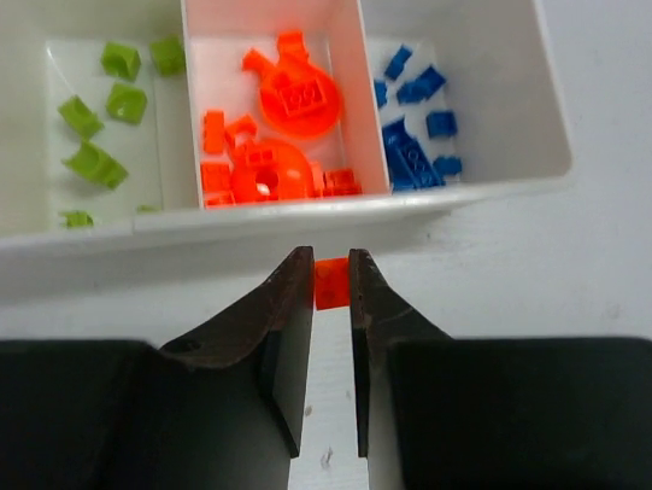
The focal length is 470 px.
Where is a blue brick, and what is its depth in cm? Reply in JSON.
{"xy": [404, 54], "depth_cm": 29.8}
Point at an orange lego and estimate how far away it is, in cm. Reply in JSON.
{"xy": [332, 272], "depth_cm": 13.6}
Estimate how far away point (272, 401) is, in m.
0.07
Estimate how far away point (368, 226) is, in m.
0.29
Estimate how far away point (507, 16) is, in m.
0.26
